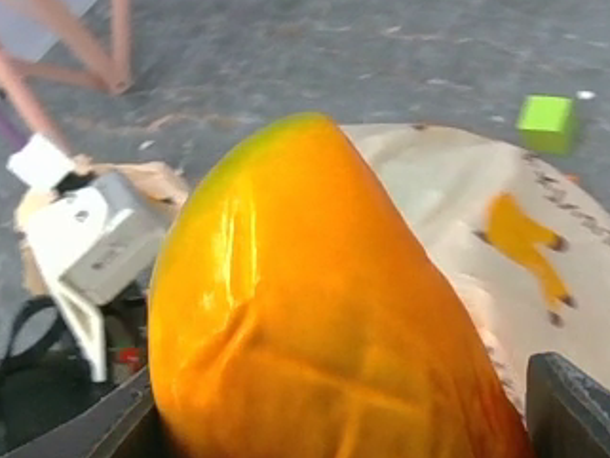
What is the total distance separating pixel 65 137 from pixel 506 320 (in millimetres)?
493

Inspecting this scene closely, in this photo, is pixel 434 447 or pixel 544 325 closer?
pixel 434 447

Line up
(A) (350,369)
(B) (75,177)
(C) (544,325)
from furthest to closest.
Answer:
(B) (75,177), (C) (544,325), (A) (350,369)

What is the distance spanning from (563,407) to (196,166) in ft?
1.646

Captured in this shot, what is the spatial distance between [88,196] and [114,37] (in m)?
0.369

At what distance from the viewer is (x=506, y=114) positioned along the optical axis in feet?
1.677

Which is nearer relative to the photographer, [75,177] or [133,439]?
[133,439]

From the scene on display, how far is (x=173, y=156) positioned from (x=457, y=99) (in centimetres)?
21.3

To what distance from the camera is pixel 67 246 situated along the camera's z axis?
0.318 m

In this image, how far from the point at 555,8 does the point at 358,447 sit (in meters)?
0.496

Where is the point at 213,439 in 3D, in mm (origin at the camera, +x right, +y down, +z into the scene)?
(-12, 28, 108)

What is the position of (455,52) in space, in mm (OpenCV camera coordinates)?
(103, -119, 558)

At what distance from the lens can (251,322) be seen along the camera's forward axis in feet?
0.343

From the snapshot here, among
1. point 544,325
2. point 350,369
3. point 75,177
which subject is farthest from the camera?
point 75,177

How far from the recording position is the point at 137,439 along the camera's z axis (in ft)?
0.353

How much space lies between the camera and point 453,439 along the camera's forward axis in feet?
0.351

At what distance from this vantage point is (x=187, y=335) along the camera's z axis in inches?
4.31

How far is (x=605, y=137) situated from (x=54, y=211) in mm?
314

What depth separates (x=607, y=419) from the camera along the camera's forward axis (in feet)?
0.341

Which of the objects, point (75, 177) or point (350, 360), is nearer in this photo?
point (350, 360)

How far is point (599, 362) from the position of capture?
11.68 inches

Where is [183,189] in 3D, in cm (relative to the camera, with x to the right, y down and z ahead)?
(-5.0, -1.6, 34.9)

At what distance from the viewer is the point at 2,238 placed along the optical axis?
646 millimetres
